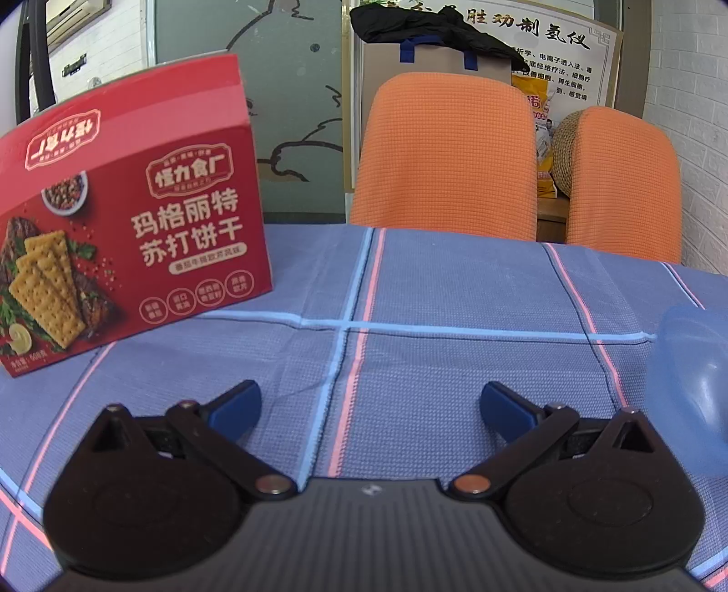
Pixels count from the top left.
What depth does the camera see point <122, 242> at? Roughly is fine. 142 millimetres
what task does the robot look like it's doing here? It seems to be a tabletop handling task with items set out on a cloth, but the exact goal isn't clear from this frame.
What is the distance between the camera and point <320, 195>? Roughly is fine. 1231 millimetres
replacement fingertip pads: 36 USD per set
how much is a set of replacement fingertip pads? A set costs 36 USD.
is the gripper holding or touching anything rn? No, the jaws are open with nothing between them.
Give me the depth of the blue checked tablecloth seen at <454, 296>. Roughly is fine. 210 millimetres
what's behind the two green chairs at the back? The chairs are orange, not green, and behind them there's a cardboard box with black fabric on top, a yellow snack bag and a poster.
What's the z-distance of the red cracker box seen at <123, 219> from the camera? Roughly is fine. 137 millimetres
